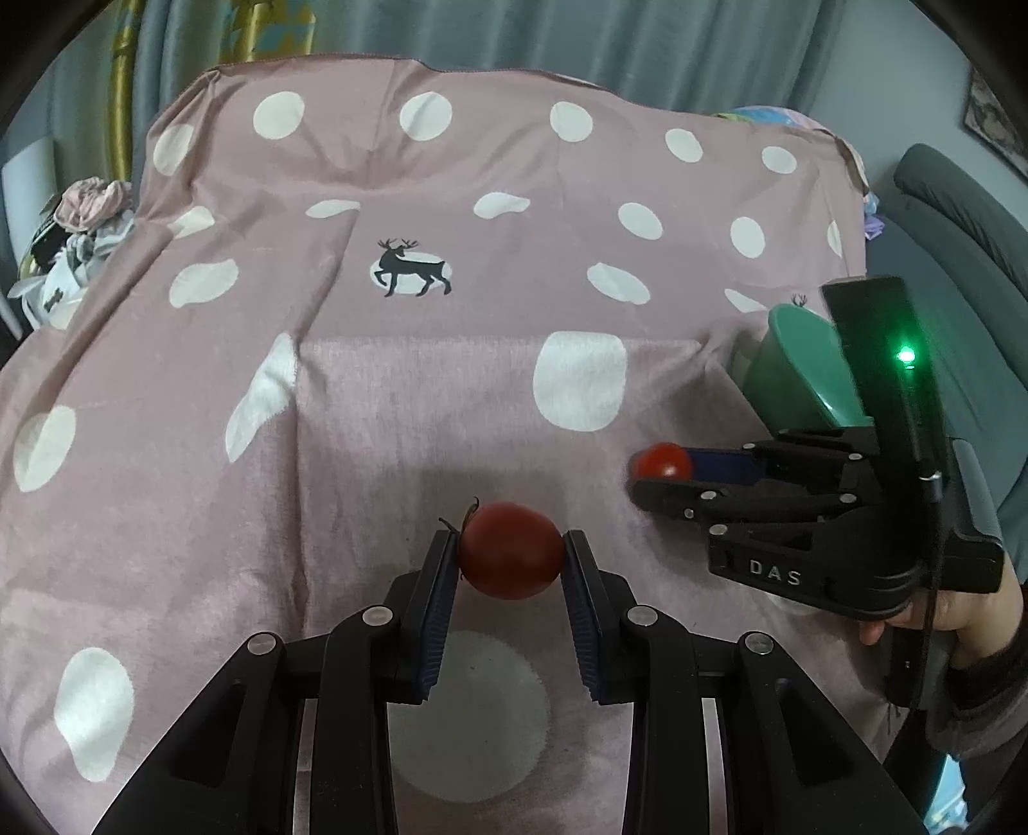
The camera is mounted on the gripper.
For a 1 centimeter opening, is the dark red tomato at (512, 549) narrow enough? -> Nope
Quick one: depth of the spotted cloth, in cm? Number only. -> 15.7
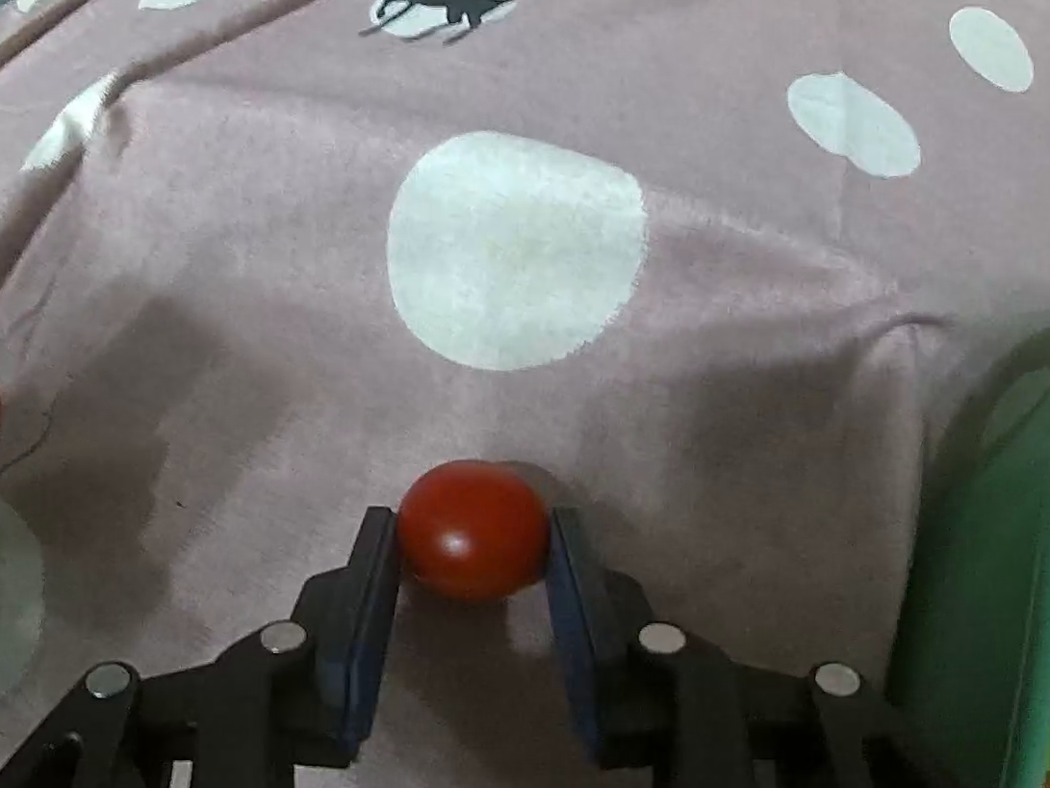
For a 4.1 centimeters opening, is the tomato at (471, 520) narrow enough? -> Yep
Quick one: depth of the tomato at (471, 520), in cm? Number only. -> 10.6
